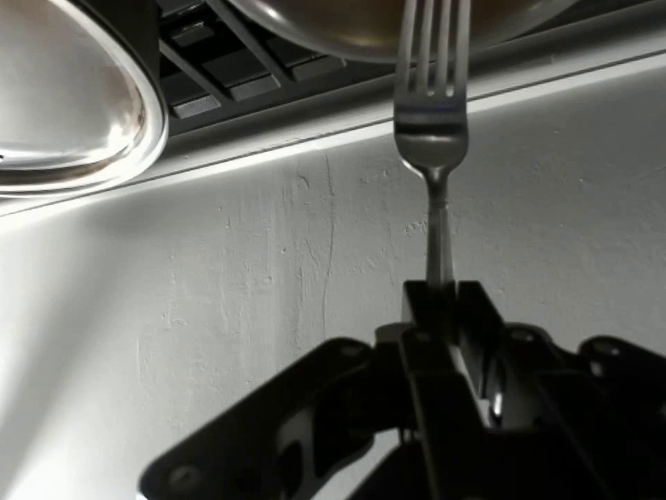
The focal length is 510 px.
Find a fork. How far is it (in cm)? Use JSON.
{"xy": [428, 94], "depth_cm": 17.7}
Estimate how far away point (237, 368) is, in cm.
43.5
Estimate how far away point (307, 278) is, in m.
0.432
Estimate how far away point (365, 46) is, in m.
0.212
